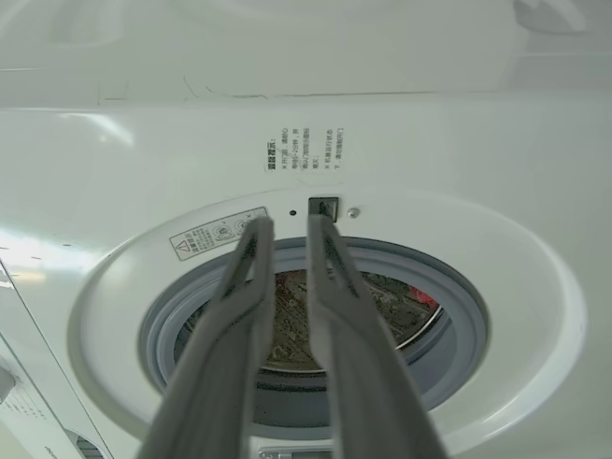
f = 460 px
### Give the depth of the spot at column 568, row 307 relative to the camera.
I'd say 42.8 cm.

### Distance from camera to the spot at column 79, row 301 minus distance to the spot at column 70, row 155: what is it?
Something like 10.0 cm.

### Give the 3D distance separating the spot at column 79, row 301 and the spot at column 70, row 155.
About 15.1 cm apart.

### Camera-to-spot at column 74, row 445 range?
It's 56.2 cm away.

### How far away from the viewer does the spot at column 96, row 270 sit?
Maybe 34.8 cm.

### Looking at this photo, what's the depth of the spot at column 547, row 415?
Approximately 54.6 cm.

